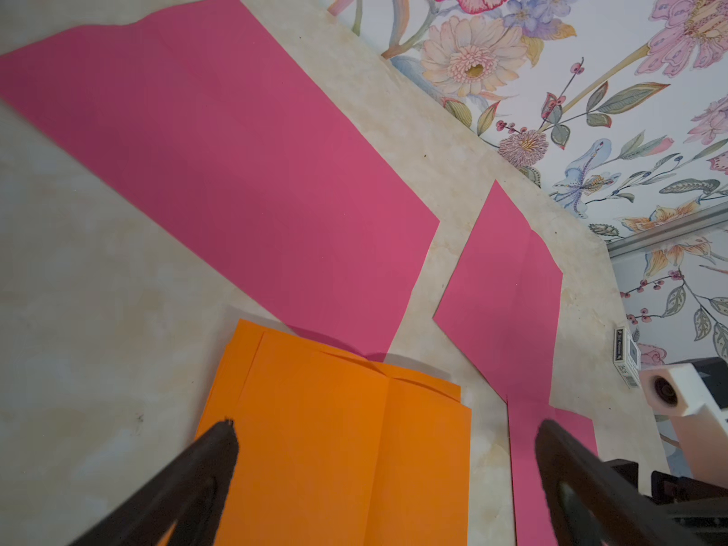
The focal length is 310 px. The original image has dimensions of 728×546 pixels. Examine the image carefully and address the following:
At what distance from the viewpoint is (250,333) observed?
0.203 m

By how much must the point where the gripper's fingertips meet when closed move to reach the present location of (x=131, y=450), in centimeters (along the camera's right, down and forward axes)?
(-12.5, 3.6, 7.1)

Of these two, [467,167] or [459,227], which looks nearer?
[459,227]

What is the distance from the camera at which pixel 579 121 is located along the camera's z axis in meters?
0.460

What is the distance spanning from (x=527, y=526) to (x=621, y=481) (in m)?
0.321

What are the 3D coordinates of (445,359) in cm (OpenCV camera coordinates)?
(8.3, 8.1, 30.5)

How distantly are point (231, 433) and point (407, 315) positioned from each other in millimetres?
213

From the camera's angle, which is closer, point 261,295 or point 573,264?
point 261,295

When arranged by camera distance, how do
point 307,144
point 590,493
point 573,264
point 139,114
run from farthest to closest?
point 573,264, point 307,144, point 139,114, point 590,493

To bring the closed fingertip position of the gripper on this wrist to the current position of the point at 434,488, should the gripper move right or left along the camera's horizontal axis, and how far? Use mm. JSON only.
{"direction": "right", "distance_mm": 50}

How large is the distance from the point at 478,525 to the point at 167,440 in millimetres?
261

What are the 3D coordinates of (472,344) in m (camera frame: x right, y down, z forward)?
(0.122, 0.074, 0.332)

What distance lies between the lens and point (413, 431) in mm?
245

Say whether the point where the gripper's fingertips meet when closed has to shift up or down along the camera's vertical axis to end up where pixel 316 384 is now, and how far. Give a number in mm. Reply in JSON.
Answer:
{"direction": "down", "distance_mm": 23}

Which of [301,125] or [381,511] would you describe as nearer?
[381,511]

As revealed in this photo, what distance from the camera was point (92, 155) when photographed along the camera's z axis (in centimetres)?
19.5

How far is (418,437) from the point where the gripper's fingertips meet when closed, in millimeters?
171

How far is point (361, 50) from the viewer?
0.381m

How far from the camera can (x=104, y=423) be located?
16.5 centimetres

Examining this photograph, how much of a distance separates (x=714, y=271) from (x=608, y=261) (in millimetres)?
192

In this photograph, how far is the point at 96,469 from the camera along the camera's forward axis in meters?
0.159

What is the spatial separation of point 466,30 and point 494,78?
0.258ft

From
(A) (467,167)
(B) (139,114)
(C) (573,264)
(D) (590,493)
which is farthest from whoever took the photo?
(C) (573,264)

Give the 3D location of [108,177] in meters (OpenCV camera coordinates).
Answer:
(-0.153, -0.054, 0.196)

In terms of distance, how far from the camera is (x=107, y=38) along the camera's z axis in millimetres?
219

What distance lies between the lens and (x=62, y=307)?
0.170 m

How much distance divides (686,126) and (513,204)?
0.297 metres
